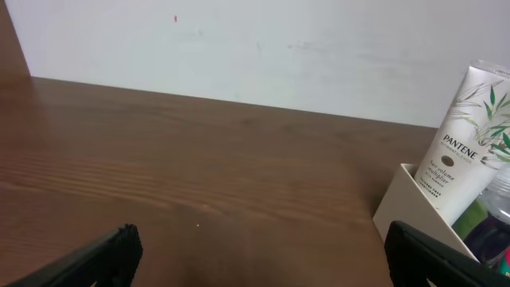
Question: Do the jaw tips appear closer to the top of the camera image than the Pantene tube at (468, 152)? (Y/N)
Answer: N

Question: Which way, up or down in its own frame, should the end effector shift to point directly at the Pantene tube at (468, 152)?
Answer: Down

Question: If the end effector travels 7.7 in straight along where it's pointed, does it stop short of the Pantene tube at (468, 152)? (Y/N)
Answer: N

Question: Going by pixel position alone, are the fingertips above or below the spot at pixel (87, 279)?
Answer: Above

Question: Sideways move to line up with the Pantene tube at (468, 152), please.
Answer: Right 18.2 cm

